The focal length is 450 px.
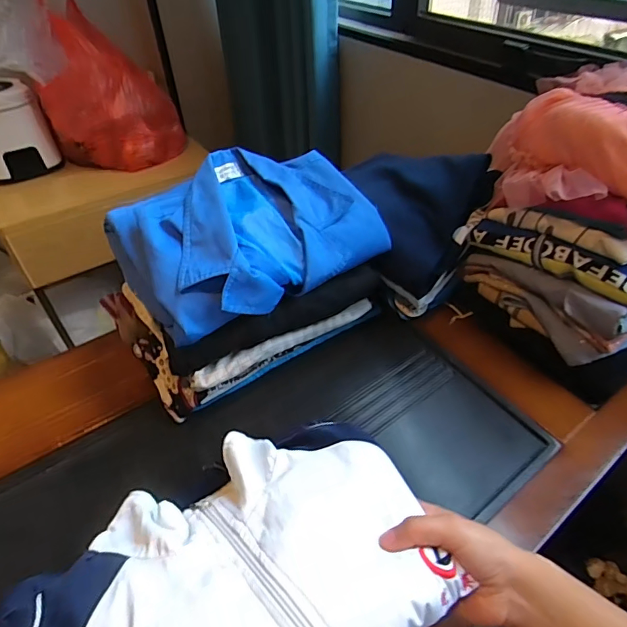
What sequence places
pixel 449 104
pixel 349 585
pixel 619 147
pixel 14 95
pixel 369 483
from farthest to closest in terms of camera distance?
1. pixel 14 95
2. pixel 449 104
3. pixel 619 147
4. pixel 369 483
5. pixel 349 585

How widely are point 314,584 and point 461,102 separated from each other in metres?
0.95

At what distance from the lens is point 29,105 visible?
117.8 cm

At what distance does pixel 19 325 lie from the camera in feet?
4.61

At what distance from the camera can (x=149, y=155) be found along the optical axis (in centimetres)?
126.1

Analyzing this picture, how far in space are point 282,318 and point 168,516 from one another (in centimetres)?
24.9

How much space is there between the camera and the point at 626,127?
1.543ft

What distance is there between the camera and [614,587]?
3.024ft

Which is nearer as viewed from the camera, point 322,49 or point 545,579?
point 545,579

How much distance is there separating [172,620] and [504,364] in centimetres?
51.5

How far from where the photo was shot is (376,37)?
104.5 centimetres

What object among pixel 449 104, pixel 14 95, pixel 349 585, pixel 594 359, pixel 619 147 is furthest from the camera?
pixel 14 95

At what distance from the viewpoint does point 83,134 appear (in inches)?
47.52

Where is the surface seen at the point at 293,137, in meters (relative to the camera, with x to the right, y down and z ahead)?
(-0.053, -0.493, 1.225)

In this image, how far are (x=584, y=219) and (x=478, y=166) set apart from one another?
16.4 cm

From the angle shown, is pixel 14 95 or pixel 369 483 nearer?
pixel 369 483

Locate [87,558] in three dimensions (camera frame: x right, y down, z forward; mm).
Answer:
(-183, 198, 404)

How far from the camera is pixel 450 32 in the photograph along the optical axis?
861 millimetres

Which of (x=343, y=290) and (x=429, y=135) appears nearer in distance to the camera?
(x=343, y=290)

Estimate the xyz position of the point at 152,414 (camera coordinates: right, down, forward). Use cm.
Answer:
(-21.0, 13.1, 62.7)

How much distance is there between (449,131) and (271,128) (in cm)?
56.3

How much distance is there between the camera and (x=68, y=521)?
1.778 feet

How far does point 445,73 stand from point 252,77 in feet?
2.00
